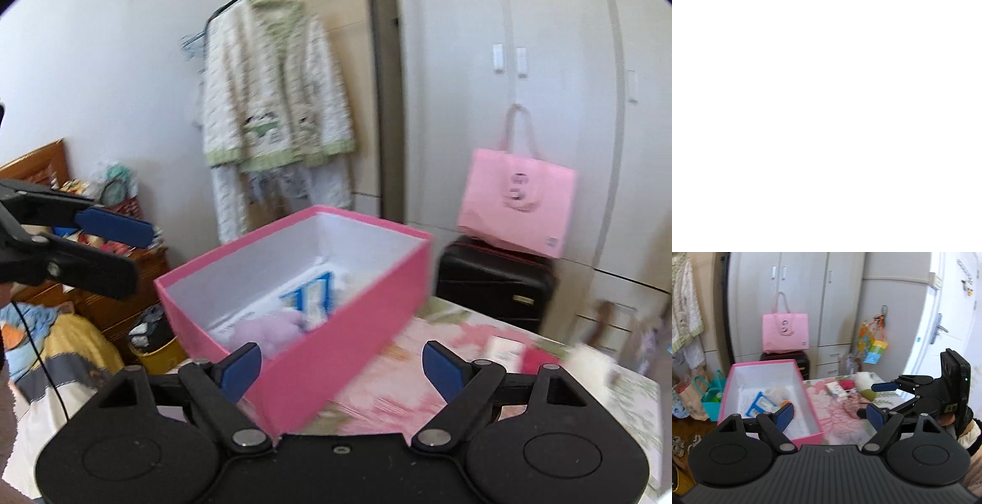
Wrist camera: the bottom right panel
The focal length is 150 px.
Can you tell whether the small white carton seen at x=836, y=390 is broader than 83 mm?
no

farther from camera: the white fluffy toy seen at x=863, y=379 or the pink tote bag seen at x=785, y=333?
I think the pink tote bag.

